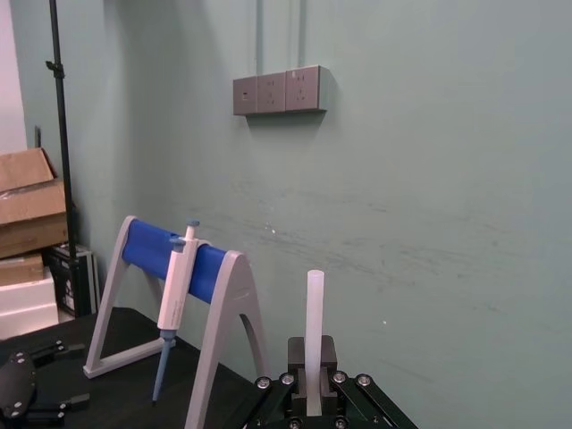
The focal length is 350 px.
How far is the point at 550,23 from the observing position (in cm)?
49.8

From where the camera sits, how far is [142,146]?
1.247m

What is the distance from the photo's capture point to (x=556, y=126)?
1.658ft

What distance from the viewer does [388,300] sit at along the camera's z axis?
2.325 feet

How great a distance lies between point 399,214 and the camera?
2.204ft

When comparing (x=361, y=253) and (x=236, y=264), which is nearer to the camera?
(x=236, y=264)

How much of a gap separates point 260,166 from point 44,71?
168.4 centimetres

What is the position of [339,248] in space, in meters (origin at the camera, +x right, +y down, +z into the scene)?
(0.108, 0.060, 0.768)

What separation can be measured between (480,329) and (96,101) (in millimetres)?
1566

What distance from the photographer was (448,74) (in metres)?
0.589

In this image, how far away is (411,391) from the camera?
0.700 m

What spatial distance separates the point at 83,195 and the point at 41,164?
0.210m

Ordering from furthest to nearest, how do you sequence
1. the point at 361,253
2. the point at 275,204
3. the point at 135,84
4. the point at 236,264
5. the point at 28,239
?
the point at 28,239 > the point at 135,84 > the point at 275,204 > the point at 361,253 > the point at 236,264

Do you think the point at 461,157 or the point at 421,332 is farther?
the point at 421,332

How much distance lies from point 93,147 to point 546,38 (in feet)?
5.198

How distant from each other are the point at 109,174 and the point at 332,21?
112.6 cm

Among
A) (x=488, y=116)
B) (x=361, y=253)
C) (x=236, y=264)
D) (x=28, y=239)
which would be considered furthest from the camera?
(x=28, y=239)

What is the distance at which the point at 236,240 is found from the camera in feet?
3.220

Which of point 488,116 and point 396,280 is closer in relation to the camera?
point 488,116

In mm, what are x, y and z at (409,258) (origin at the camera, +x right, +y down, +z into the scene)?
(229, 73, 669)

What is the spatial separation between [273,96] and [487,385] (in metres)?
0.703

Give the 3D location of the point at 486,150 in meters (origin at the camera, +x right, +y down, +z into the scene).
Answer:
(0.319, -0.113, 0.566)

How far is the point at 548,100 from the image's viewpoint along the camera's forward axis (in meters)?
0.508
